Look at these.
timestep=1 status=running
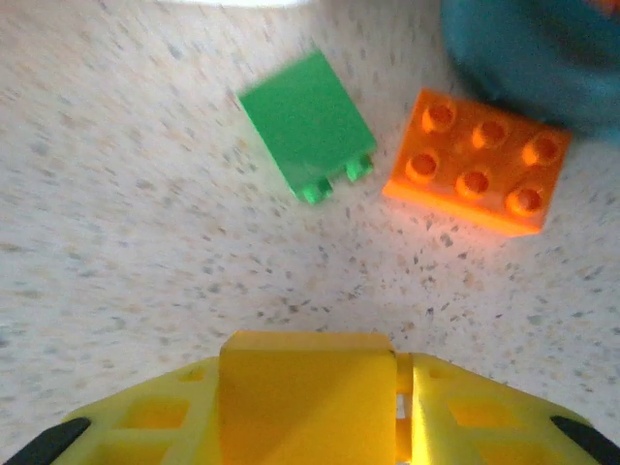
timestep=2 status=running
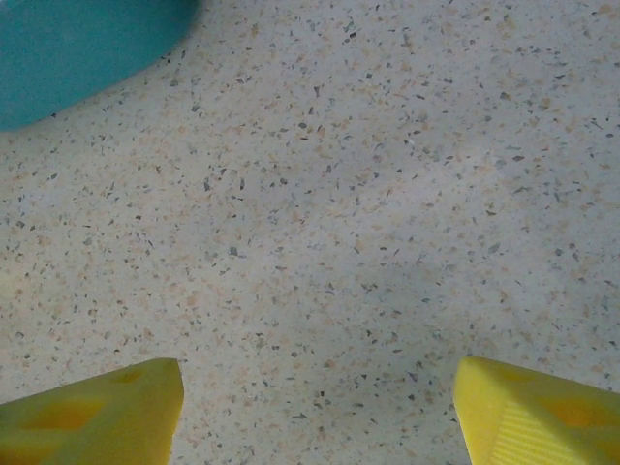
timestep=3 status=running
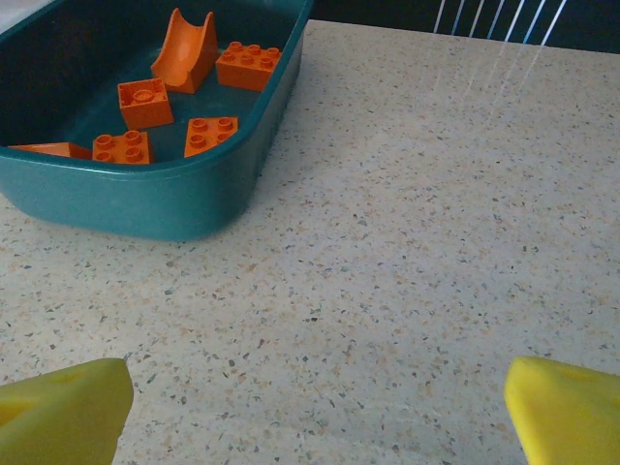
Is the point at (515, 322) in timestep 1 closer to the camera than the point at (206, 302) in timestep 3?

yep

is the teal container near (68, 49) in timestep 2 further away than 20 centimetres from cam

nope

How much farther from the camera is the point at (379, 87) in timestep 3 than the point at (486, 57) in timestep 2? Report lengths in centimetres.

17.8 centimetres

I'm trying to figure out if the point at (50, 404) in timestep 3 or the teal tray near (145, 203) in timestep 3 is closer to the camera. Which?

the point at (50, 404) in timestep 3

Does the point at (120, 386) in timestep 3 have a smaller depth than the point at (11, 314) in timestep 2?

yep

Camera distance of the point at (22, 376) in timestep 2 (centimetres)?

16.9 centimetres

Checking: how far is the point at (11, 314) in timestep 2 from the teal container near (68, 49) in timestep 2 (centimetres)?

12.2 centimetres

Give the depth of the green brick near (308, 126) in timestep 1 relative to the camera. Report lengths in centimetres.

12.2 centimetres

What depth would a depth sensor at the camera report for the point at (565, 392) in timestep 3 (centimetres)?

7.3 centimetres

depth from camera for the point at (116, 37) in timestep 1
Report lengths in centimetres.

14.4 centimetres

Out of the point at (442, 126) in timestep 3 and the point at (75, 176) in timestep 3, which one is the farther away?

the point at (442, 126) in timestep 3

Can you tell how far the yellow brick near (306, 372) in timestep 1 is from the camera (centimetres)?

8.0 centimetres

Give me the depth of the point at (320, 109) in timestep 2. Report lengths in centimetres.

15.6 centimetres

